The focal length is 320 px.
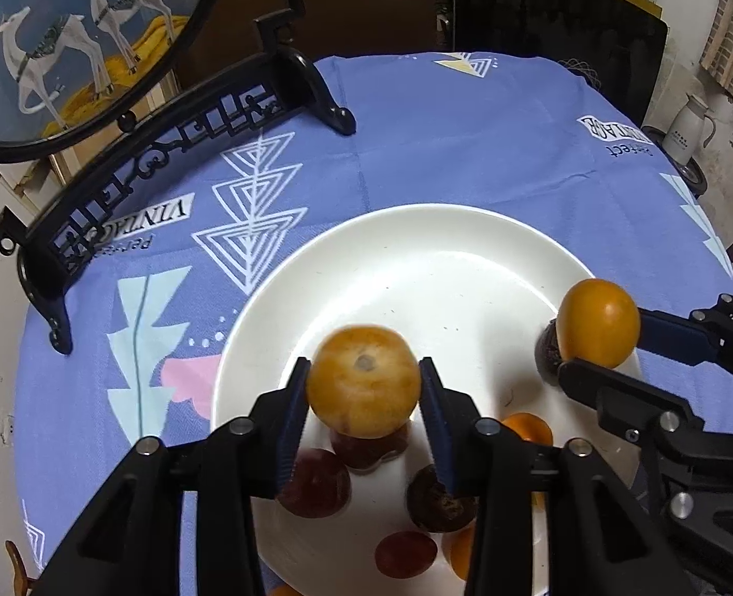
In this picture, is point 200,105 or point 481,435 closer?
point 481,435

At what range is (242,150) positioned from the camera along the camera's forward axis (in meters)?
0.303

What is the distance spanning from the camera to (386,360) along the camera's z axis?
0.102m

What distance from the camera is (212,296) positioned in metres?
0.222

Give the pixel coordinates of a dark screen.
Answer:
(549, 15)

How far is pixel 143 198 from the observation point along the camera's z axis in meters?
0.287

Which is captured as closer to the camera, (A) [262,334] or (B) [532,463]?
(B) [532,463]

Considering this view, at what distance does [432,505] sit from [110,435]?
24.3 cm

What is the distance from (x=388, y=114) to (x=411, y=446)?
1.046 feet

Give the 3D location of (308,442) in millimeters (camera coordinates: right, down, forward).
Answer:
(-33, 83, 167)

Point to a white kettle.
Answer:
[687, 129]

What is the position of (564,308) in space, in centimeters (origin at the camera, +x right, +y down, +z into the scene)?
(7.3, 0.4, 10.2)

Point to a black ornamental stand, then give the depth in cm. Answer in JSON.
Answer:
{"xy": [170, 145], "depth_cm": 24.3}

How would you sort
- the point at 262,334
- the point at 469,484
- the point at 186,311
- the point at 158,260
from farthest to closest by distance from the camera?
the point at 158,260 → the point at 186,311 → the point at 262,334 → the point at 469,484

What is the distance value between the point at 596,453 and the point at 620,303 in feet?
0.187

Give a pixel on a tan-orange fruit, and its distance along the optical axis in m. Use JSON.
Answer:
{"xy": [363, 380], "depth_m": 0.096}

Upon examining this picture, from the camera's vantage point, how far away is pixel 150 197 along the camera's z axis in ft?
0.938

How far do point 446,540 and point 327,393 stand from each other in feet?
0.416

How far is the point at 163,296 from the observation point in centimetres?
22.5

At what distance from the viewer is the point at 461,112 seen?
11.87 inches

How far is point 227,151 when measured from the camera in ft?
0.999

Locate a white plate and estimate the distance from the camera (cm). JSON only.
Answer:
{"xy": [420, 258], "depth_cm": 20.7}
